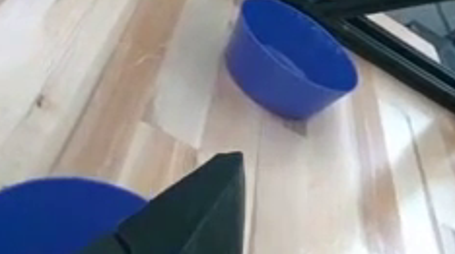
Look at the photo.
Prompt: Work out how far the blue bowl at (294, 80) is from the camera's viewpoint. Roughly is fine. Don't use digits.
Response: Fifty-one centimetres.

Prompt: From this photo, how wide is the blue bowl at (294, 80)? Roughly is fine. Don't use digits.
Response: Ten centimetres.

